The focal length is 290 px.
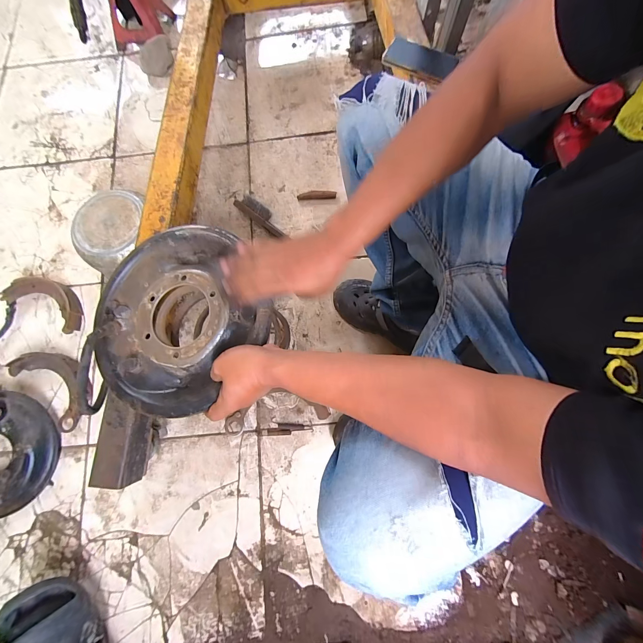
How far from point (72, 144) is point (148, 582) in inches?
45.57

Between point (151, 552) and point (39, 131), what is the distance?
1.191 m

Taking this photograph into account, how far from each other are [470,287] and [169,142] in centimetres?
70.0

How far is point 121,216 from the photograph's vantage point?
657 millimetres

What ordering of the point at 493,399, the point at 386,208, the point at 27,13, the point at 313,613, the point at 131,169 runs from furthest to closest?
the point at 27,13
the point at 131,169
the point at 313,613
the point at 386,208
the point at 493,399

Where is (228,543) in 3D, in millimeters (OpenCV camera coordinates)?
(-199, 473, 612)

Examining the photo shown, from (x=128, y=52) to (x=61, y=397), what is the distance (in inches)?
42.48

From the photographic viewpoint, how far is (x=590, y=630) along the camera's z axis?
0.527 metres

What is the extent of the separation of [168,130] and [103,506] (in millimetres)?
853

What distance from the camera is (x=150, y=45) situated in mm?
857

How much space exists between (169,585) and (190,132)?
994mm

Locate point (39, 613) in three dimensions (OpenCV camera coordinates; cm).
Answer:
(-49.6, 51.4, 50.6)

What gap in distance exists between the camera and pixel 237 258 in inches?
15.20

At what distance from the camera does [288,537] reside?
0.613m

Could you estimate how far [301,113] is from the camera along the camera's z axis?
0.865 metres

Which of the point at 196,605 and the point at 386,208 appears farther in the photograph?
the point at 196,605

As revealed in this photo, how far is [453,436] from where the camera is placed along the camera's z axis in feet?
0.735

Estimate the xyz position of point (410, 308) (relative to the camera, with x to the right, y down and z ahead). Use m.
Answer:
(0.168, -0.024, 0.538)

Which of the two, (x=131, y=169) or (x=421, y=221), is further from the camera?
(x=131, y=169)

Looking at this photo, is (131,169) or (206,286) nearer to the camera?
(206,286)

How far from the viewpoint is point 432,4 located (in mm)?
670

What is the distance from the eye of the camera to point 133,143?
85.3cm

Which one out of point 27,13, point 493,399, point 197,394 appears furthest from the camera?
point 27,13
